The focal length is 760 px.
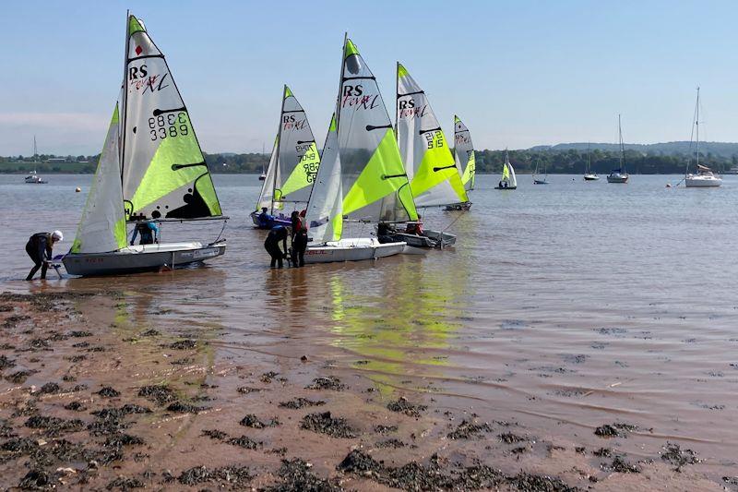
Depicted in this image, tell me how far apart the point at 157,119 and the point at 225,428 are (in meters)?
12.9

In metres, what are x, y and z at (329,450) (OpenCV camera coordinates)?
(-0.35, 1.84, 6.80)

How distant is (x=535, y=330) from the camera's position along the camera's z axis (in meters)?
12.4

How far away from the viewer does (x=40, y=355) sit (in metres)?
10.1

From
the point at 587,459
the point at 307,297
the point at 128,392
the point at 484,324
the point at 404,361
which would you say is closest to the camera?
the point at 587,459

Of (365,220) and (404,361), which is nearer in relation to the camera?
(404,361)

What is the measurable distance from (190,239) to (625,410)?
25.0 m

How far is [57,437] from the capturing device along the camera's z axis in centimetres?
695

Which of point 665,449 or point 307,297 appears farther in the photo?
point 307,297

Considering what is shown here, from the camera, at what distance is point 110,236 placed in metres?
17.6

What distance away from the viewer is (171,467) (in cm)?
637

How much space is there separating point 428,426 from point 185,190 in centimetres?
1324

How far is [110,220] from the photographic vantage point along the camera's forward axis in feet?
57.1

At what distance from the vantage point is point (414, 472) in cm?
633

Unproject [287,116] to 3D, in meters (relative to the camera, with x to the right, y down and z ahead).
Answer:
(-3.57, -5.65, 33.19)

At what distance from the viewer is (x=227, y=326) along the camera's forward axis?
1248 cm

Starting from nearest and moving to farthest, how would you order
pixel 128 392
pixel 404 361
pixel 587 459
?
pixel 587 459
pixel 128 392
pixel 404 361

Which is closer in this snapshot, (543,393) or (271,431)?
(271,431)

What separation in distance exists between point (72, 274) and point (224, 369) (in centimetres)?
970

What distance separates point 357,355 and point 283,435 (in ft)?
11.2

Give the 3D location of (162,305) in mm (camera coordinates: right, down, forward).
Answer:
(-3968, 1136, 14609)

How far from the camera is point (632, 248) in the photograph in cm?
2703

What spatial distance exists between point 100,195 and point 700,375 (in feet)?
42.6
